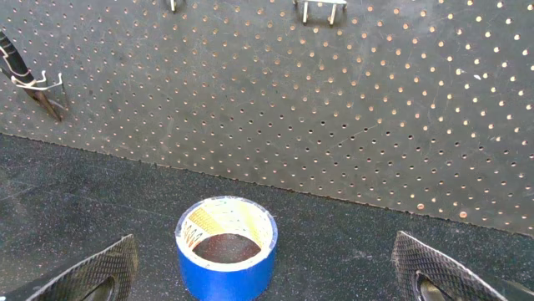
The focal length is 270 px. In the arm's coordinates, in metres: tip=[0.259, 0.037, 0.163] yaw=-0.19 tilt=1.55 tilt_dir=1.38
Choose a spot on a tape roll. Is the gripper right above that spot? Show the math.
Tape roll: at (225, 276)
Going straight down, the gripper lands: below the image
Error right in the image ≈ -0.022 m
Error up in the image ≈ 0.063 m
Image right, in the arm's axes = (cos(yaw), sin(yaw)) = (cos(-0.19), sin(-0.19)) = (0.982, -0.189)
Image up, in the arm's axes = (-sin(yaw), cos(yaw)) = (0.189, 0.982)
Move = error right × image right + error up × image up = -0.022 × (0.982, -0.189) + 0.063 × (0.189, 0.982) = (-0.010, 0.066) m
Target = tip + move = (0.259, 0.037) + (-0.010, 0.066) = (0.249, 0.103) m
Length of the move = √((-0.010)² + 0.066²) = 0.067 m
Lined up (within 0.02 m)? 0.067 ≥ 0.02, so no
